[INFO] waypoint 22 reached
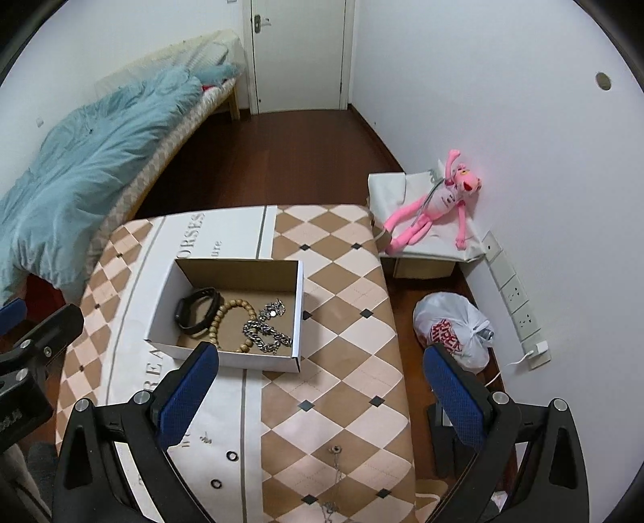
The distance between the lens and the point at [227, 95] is 138.5 cm.
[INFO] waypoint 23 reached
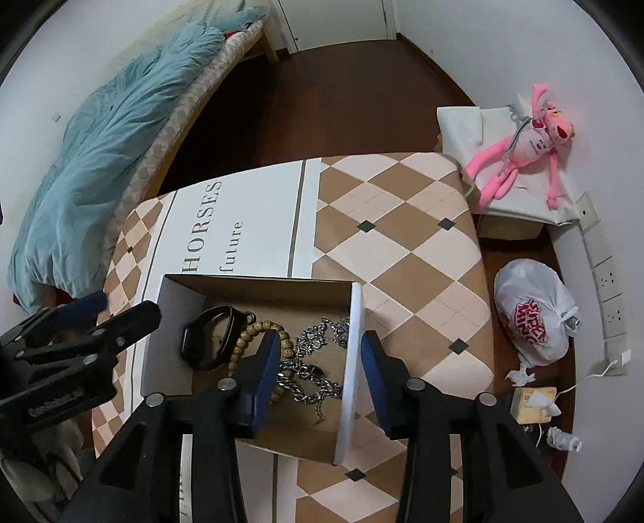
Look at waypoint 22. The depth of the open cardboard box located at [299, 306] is 25.6 cm.
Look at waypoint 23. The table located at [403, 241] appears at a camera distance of 23.0 cm.
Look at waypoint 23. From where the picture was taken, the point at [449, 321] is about 19.3 cm away.
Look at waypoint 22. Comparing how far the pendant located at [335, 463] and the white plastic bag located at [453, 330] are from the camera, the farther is the white plastic bag.
